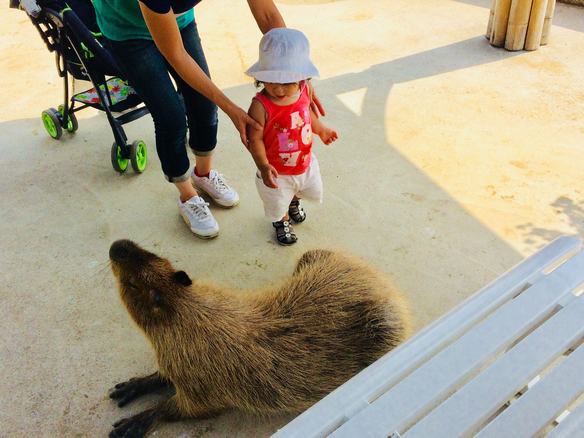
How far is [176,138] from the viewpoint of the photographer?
2.77m

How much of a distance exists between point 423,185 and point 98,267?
6.68ft

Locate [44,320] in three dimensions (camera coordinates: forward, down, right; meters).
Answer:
(2.52, 0.50, -1.23)

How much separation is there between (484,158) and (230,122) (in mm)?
1890

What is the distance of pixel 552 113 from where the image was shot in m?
3.86

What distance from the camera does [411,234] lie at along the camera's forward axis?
9.68 feet

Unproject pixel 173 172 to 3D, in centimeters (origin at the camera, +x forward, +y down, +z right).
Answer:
(290, -26, -68)

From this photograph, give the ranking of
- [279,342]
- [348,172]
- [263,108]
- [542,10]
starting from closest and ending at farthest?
[279,342], [263,108], [348,172], [542,10]

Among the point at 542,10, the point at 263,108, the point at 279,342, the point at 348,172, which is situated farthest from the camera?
the point at 542,10

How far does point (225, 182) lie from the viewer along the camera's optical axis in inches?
128

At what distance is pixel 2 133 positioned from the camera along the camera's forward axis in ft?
12.8

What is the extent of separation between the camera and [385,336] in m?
2.01

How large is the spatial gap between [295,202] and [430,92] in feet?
6.04

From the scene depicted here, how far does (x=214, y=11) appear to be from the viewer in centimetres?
560

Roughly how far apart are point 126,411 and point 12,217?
1.69 metres

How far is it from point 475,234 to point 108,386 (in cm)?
208

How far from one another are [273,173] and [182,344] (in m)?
0.87

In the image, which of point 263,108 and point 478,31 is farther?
point 478,31

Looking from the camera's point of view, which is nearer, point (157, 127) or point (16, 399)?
point (16, 399)

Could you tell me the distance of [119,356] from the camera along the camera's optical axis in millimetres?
2342

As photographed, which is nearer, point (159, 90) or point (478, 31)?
point (159, 90)

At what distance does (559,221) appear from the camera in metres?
2.96

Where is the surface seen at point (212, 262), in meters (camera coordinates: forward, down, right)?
(2.84, 0.24, -0.44)
